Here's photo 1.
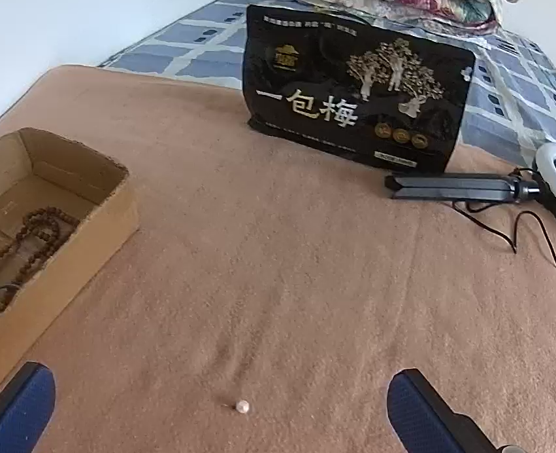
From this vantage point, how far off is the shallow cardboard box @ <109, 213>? 28.7 cm
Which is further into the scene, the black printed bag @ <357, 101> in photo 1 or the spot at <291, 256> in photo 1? The black printed bag @ <357, 101> in photo 1
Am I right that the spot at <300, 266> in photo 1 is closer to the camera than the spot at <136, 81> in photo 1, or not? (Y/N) Y
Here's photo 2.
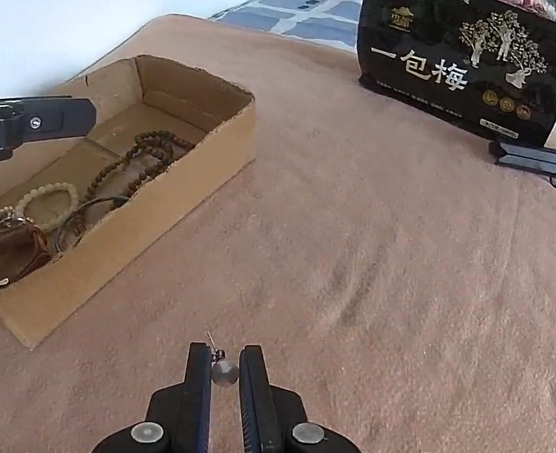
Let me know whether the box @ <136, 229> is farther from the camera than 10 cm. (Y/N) Y
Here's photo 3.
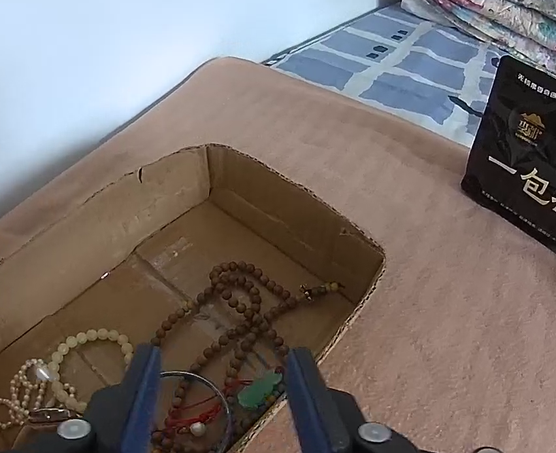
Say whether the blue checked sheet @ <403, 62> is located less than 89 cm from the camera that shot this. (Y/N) Y
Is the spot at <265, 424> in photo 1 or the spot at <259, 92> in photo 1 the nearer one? The spot at <265, 424> in photo 1
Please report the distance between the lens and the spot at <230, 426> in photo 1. 23.2 cm
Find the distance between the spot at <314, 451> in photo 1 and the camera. 22.6 cm
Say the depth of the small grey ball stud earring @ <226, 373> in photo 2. 11.5 cm
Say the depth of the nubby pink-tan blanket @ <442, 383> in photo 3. 24.5 cm
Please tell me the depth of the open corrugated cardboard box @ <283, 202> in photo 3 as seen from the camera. 28.4 cm
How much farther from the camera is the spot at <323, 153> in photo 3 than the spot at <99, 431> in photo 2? 21.3 cm
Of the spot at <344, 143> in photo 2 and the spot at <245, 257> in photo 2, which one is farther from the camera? The spot at <344, 143> in photo 2
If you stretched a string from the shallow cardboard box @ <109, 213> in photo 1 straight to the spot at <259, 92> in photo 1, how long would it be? 22.2 cm
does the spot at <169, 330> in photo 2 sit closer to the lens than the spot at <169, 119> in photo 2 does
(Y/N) Y
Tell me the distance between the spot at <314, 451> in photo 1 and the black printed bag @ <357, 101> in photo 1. 32.3 cm
